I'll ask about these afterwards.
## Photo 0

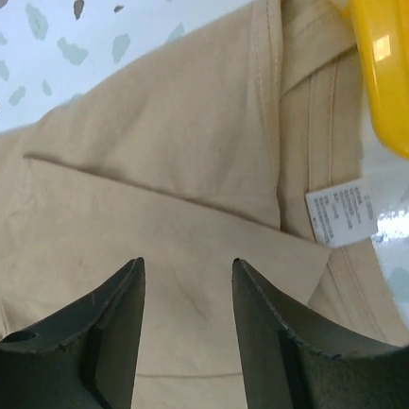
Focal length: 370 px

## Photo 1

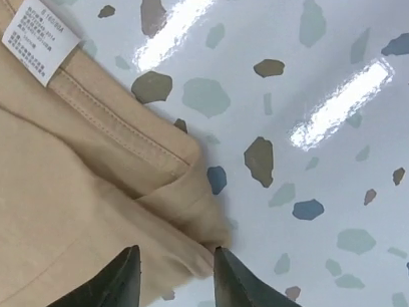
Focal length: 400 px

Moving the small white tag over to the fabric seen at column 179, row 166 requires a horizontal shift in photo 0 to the left.
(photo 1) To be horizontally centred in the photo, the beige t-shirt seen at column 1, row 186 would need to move right.
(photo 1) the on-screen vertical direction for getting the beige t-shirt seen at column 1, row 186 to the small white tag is up
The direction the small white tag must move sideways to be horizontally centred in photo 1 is right.
